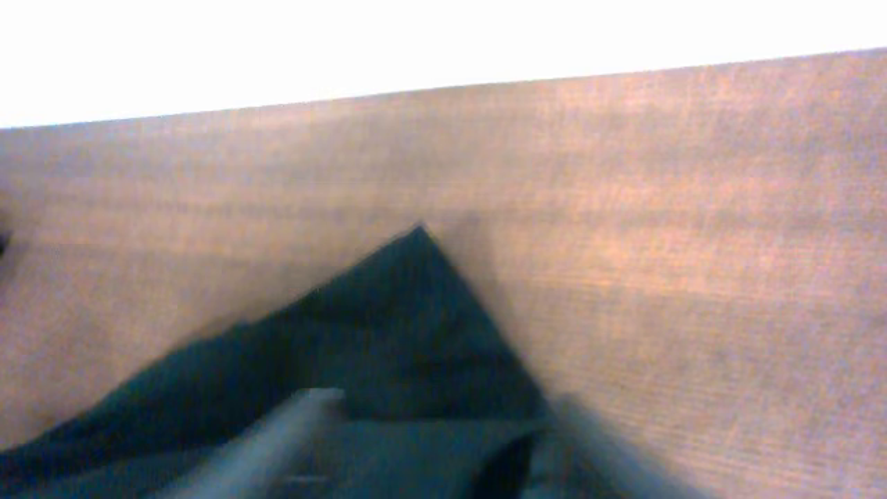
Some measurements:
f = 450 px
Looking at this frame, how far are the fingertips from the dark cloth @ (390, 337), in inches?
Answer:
~6.1 inches
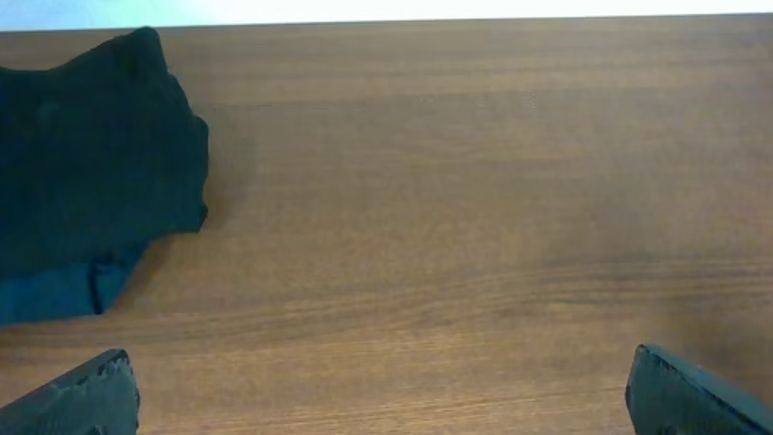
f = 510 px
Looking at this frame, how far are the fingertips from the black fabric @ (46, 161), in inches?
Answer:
~17.1 inches
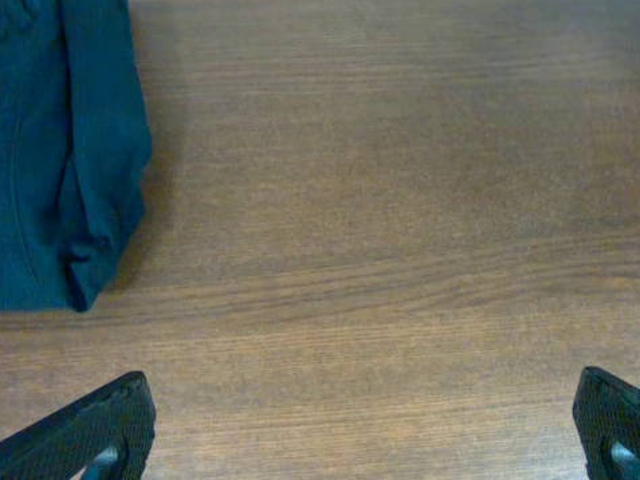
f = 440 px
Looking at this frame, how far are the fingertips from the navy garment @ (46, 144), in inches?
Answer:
~10.8 inches
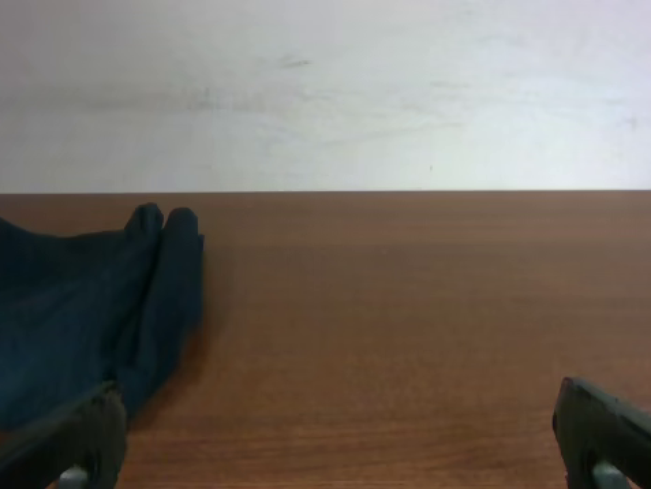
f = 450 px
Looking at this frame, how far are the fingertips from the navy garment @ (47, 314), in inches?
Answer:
~11.5 inches
